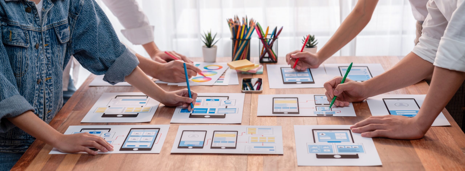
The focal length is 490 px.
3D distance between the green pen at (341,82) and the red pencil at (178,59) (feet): 1.9
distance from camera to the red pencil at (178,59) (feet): 5.6
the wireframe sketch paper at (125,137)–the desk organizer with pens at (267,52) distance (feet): 2.2
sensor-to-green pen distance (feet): 4.6
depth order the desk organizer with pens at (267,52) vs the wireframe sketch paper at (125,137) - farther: desk organizer with pens
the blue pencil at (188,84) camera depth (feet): 4.6
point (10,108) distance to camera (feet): 3.8
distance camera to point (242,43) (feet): 5.6
